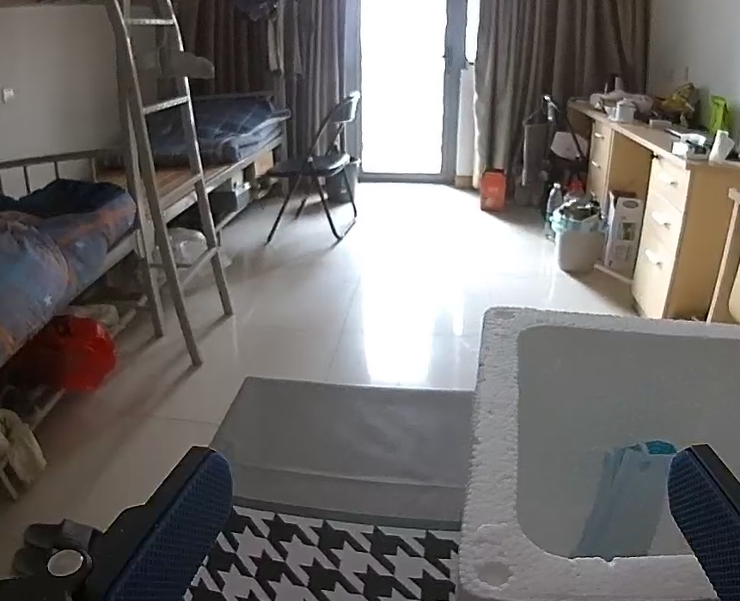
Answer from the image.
est. distance the point at (160, 57) to the houndstooth cloth @ (315, 591) ... 1.88 m.
the point at (566, 316) z-depth ... 0.26 m.
d_depth(the point at (596, 160), the point at (160, 57)) ... 0.85 m.
point-to-point distance the point at (182, 541)–the point at (724, 86) ... 2.81 m.
